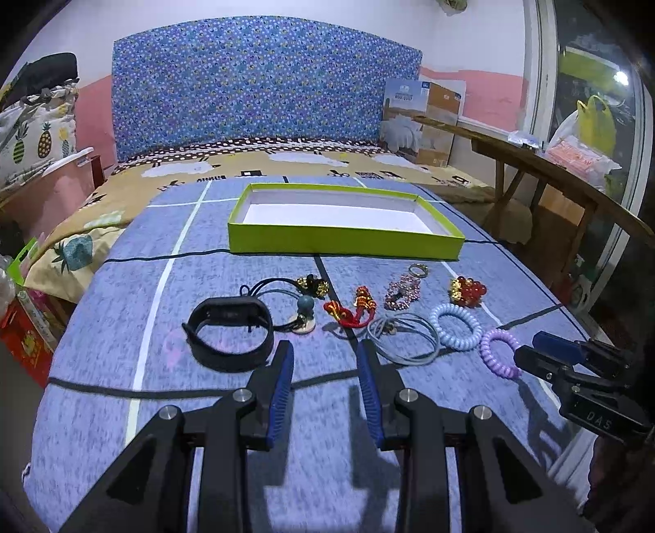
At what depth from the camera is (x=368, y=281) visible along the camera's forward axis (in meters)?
0.239

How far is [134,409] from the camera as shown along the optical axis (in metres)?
0.109

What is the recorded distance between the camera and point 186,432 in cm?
6.2

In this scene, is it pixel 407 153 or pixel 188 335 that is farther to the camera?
pixel 407 153

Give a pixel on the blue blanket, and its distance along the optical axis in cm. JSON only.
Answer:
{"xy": [183, 379], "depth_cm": 13.6}

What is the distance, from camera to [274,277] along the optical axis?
0.230m

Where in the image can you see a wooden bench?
(553, 172)

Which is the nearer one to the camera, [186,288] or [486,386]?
[486,386]

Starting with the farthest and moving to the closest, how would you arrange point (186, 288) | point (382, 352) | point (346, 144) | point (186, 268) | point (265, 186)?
1. point (346, 144)
2. point (265, 186)
3. point (186, 268)
4. point (186, 288)
5. point (382, 352)

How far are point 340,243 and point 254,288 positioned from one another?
0.104 meters

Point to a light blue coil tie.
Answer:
(436, 324)

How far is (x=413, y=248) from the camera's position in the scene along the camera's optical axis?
0.274m

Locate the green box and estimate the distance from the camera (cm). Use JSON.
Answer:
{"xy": [344, 244], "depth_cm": 26.1}

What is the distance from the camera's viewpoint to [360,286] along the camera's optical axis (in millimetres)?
213

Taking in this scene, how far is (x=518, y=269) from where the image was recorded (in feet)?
1.000

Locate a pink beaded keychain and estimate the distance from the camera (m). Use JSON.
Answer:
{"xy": [403, 289], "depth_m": 0.224}

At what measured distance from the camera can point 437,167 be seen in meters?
1.295

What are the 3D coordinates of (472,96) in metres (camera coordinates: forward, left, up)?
(1.048, -0.927, 1.154)

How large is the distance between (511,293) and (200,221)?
416 mm

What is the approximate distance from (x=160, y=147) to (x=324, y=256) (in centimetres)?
142.1

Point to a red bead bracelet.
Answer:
[467, 289]

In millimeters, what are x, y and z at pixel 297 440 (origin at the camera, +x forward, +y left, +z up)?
(117, 14, -86)

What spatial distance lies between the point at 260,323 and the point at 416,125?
1.435 meters
